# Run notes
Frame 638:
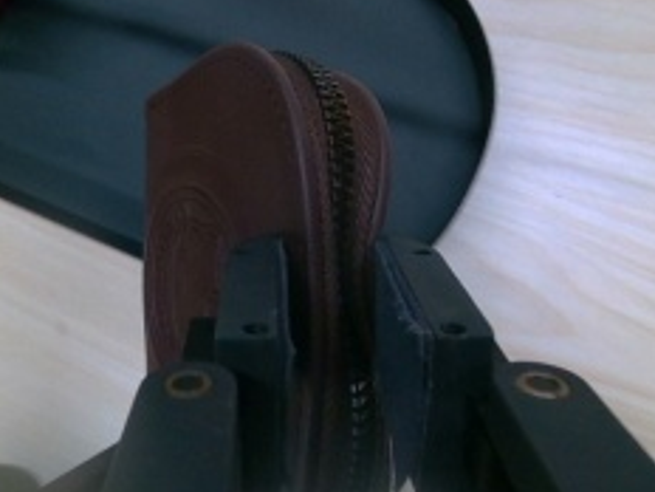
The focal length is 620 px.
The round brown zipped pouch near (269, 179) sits 0.12 metres from the camera.
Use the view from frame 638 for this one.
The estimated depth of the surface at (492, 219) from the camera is 0.26 metres.
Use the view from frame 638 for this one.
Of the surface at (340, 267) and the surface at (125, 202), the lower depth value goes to the surface at (340, 267).
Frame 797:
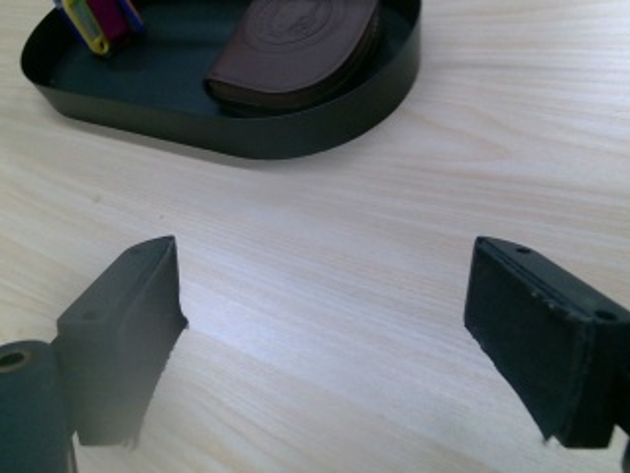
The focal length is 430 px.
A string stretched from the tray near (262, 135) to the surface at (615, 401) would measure 0.18 metres.
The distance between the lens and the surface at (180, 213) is 0.22 metres.
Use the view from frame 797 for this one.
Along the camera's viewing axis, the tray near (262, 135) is 0.22 metres out.
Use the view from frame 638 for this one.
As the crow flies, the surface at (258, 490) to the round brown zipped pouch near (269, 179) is 0.06 metres.
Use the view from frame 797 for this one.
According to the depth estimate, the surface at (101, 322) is 0.06 metres from the camera.
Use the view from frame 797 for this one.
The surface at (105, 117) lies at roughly 0.27 metres from the camera.
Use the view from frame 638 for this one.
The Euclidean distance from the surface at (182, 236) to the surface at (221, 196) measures 0.03 metres.
